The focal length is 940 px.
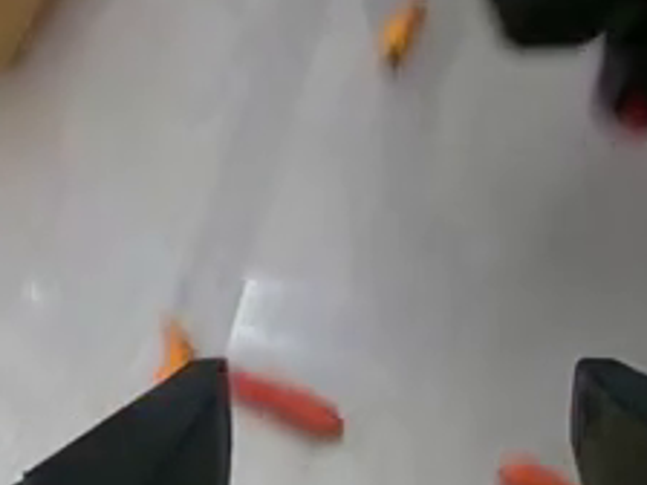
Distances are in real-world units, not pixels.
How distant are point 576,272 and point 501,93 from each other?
0.118 metres

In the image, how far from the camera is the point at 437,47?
1.738ft

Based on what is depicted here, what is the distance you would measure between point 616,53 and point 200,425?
35.0cm

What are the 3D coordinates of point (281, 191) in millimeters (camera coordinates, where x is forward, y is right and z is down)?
(462, -21, -25)

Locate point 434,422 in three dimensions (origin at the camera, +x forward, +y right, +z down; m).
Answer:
(0.396, 0.047, 0.076)

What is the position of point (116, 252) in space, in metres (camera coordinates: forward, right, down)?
(0.435, -0.096, 0.005)

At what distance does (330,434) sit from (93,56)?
25.3 centimetres

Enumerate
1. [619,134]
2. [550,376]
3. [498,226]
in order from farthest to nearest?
[619,134] → [498,226] → [550,376]

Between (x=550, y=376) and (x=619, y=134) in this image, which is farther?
(x=619, y=134)

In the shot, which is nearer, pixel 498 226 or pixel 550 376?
pixel 550 376

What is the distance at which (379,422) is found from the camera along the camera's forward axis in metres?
0.394

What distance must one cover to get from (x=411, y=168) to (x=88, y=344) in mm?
182

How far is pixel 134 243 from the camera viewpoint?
0.439 m

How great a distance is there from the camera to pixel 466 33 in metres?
0.539

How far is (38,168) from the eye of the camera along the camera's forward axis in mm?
461

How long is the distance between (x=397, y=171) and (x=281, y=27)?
0.119 metres

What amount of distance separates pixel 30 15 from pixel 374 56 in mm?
186

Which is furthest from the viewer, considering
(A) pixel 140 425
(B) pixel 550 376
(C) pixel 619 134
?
(C) pixel 619 134

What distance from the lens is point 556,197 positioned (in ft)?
1.549

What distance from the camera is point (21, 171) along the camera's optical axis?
45.9cm

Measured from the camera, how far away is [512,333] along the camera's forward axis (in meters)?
0.423

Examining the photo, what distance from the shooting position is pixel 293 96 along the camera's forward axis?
50.1 centimetres
